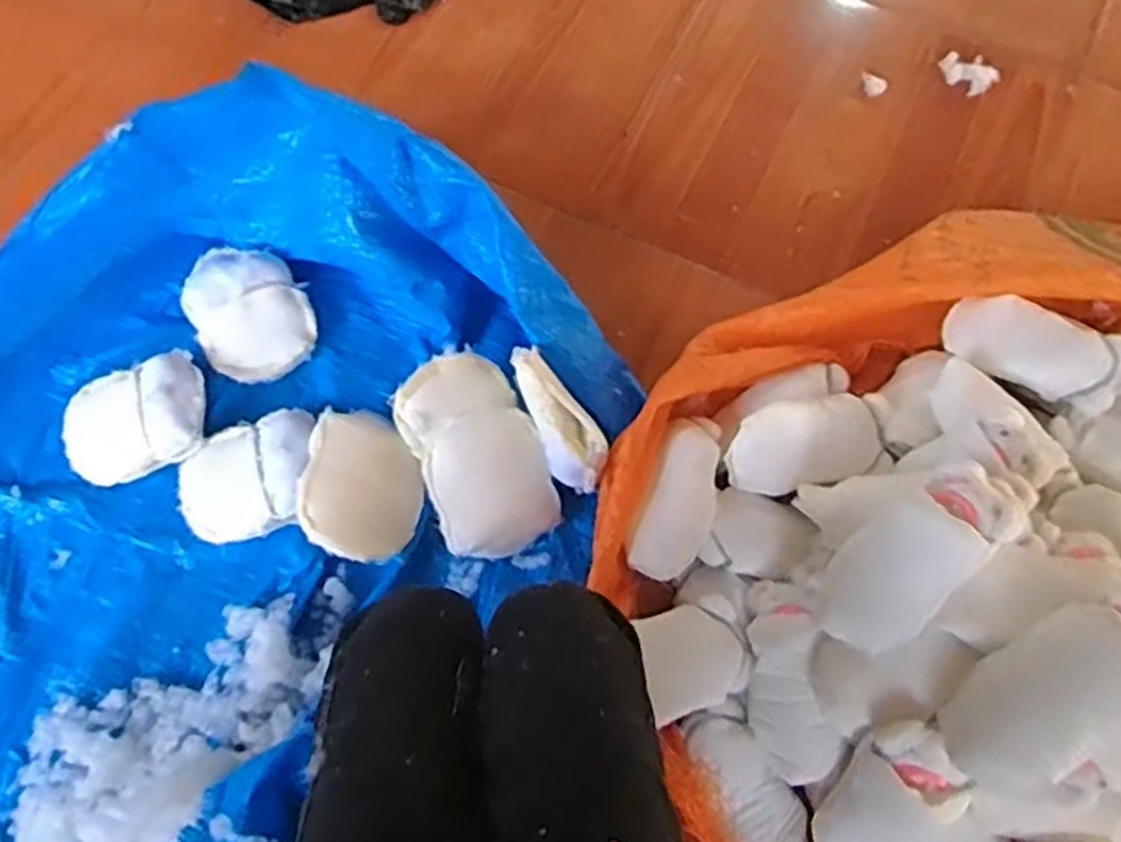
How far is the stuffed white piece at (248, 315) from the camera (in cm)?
106.6
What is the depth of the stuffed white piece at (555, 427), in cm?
93.6
